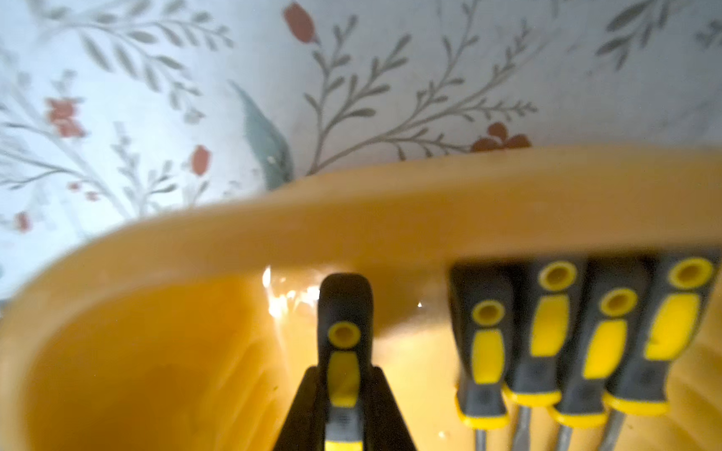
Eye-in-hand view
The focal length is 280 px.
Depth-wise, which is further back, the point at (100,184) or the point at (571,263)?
the point at (100,184)
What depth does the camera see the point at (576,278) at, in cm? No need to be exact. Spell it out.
eight centimetres
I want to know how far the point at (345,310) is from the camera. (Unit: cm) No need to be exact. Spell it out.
eight centimetres
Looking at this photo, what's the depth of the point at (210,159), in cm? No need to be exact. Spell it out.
nine centimetres
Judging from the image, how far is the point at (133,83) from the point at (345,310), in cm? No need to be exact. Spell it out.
nine centimetres
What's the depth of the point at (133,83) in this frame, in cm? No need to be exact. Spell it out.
eight centimetres
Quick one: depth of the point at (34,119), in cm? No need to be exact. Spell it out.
nine centimetres
